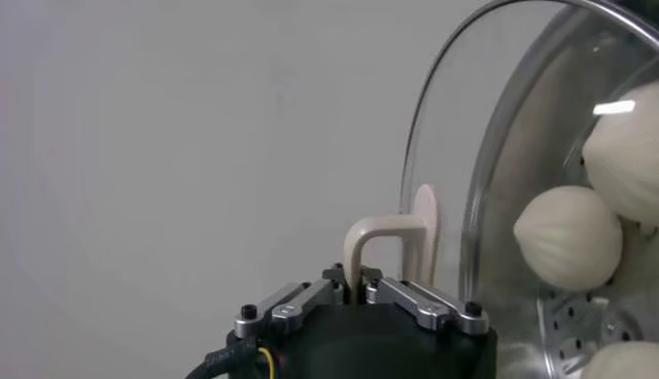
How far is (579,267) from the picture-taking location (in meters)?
0.231

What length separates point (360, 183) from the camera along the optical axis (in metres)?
0.502

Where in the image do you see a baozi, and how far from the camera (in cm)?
[568, 237], 23.2 cm

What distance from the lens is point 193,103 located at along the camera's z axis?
1.681ft

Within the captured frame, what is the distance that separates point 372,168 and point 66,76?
0.493 m

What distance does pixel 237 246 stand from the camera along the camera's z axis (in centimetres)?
52.0

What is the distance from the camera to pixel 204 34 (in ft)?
1.659

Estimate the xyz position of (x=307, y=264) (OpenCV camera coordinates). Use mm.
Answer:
(-38, 108, 514)

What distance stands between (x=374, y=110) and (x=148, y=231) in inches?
15.54

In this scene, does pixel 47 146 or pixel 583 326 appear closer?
pixel 583 326

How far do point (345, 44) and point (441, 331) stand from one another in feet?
1.446

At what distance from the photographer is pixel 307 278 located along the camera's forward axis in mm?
515

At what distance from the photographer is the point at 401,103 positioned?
1.612 ft

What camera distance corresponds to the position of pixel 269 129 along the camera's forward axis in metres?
0.506

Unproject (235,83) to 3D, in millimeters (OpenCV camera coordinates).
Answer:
(-146, -163, 506)

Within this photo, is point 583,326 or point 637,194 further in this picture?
point 583,326

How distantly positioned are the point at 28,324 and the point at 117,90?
408 millimetres
